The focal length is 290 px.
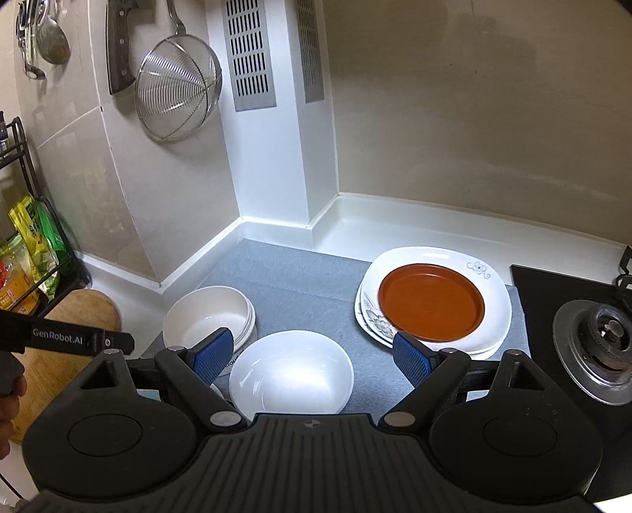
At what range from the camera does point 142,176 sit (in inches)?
13.18

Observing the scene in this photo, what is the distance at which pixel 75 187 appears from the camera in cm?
35.1

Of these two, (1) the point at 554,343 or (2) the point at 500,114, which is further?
(2) the point at 500,114

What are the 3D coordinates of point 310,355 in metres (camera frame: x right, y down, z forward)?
(-0.004, 0.092, 0.304)

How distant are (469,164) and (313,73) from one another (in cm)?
31.5

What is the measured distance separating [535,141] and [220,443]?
57.9 cm

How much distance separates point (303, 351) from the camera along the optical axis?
305mm

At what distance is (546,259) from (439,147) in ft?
0.982

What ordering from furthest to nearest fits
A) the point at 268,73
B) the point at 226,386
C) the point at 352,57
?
the point at 352,57 > the point at 268,73 > the point at 226,386

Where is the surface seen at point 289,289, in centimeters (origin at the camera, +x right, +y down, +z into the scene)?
(-3.7, 3.1, 44.4)

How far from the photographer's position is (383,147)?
513mm

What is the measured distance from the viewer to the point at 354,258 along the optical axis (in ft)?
1.597

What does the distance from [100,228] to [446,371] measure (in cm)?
51.6

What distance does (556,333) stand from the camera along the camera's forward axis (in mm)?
305

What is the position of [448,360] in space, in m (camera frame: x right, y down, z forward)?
(0.043, 0.030, 0.086)

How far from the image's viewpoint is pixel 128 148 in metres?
0.300

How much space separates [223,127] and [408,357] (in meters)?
0.479

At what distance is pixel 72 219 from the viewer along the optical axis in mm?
427

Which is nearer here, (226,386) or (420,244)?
(226,386)

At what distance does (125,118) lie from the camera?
279 mm

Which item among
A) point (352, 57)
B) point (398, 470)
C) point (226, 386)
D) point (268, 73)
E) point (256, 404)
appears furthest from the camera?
point (352, 57)

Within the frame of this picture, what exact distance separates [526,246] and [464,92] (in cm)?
31.4

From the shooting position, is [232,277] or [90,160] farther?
[232,277]
